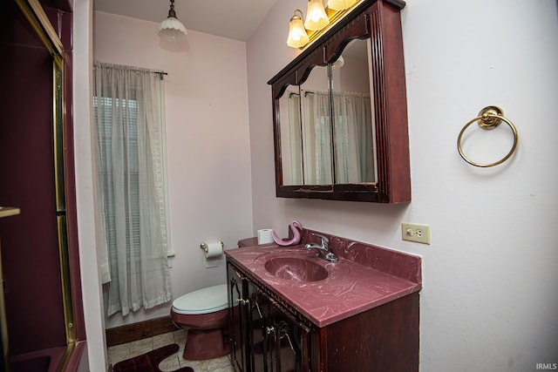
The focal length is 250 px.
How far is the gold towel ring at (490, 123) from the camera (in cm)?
82.3
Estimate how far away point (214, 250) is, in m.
2.334
